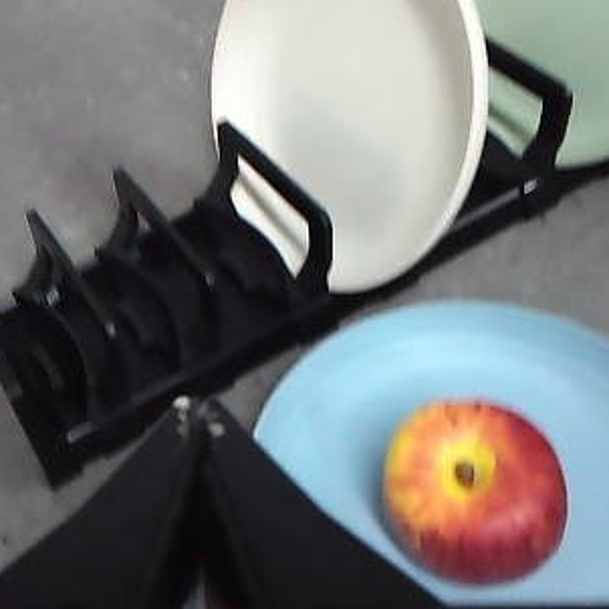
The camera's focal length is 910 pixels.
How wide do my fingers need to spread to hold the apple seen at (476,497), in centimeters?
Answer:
7.3 centimeters
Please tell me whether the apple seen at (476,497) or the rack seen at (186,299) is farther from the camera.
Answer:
the rack
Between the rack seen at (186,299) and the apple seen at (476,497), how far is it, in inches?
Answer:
7.4 inches
